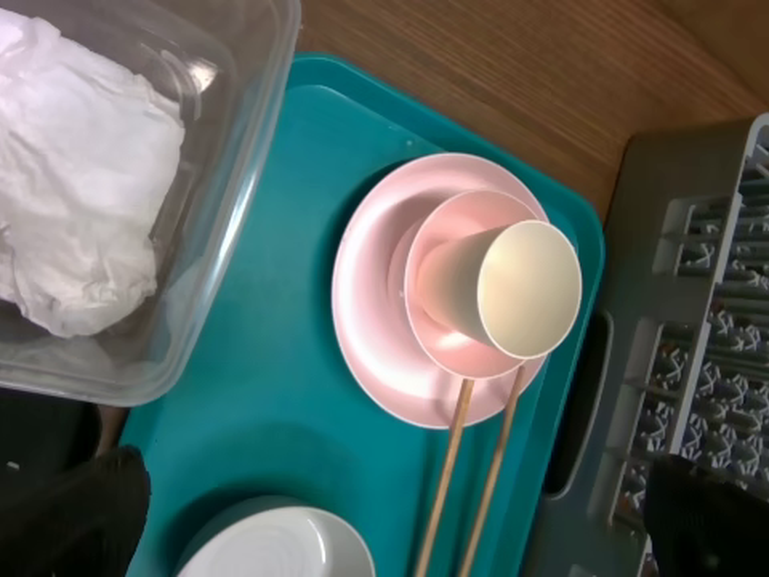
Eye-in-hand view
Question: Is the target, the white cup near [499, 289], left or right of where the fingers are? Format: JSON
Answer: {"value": "right"}

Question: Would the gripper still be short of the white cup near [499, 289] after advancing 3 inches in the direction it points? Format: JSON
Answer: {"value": true}

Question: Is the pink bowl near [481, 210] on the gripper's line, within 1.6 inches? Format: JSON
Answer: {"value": false}

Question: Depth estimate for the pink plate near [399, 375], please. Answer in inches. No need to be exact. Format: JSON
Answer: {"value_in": 14}

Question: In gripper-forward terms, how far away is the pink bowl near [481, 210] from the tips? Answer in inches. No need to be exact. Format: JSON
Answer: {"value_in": 10}

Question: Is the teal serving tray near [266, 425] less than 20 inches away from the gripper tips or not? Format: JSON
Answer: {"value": true}

